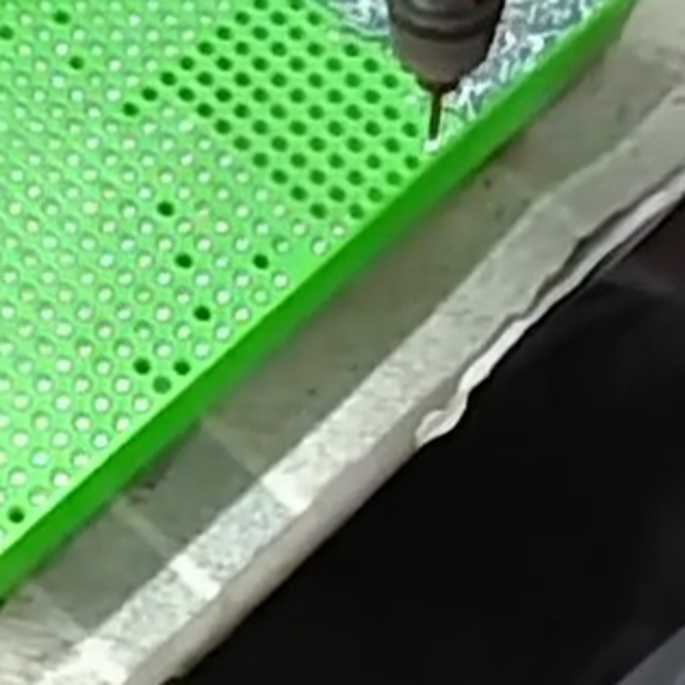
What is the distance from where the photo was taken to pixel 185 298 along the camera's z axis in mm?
383

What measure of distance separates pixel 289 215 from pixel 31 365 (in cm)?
7.8

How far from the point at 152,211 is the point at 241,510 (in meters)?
0.082

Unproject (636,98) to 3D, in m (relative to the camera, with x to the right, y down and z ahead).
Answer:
(0.079, -0.066, 0.432)

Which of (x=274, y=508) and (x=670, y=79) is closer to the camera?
(x=274, y=508)

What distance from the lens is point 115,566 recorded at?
14.23 inches

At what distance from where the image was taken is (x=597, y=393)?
0.515m

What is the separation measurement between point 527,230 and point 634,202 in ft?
0.096

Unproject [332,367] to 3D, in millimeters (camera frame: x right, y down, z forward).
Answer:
(-3, 7, 391)

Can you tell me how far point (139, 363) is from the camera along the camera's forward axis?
0.374 m

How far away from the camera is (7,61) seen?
0.406 metres

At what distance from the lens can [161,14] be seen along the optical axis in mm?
417

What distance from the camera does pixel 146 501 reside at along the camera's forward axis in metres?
0.369

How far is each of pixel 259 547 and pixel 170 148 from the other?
10.9cm

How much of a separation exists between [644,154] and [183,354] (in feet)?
0.453

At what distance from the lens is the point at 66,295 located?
37.9 cm

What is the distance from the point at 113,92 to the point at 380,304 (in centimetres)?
9.1

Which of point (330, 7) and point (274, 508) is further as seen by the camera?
point (330, 7)

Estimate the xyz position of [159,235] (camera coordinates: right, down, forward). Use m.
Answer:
(-0.047, -0.028, 0.389)

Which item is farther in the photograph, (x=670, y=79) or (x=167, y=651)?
(x=670, y=79)

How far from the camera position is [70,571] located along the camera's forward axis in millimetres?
359
